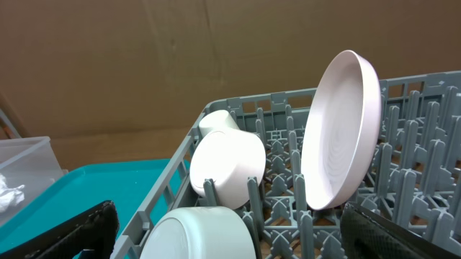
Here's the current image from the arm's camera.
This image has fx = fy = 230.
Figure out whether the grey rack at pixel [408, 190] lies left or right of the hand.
Should be right.

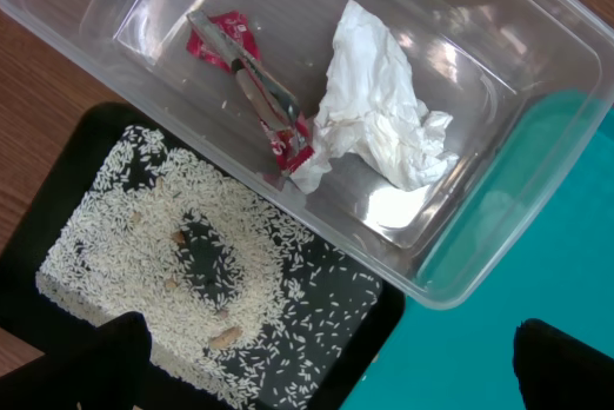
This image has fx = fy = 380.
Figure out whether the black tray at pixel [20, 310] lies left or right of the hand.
Should be left.

